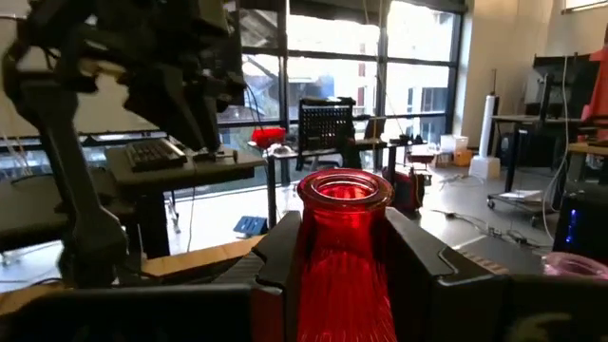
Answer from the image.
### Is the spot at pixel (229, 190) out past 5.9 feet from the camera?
Yep

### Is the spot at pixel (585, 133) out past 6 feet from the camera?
Yep

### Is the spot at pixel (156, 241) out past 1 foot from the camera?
Yep

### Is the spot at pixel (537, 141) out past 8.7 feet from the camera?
Yep

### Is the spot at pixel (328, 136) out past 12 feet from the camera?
Nope

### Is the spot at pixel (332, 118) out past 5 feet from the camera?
Yep

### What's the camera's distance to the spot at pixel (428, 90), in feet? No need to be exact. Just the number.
16

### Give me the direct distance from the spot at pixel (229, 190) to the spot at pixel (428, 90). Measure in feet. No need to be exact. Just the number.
11

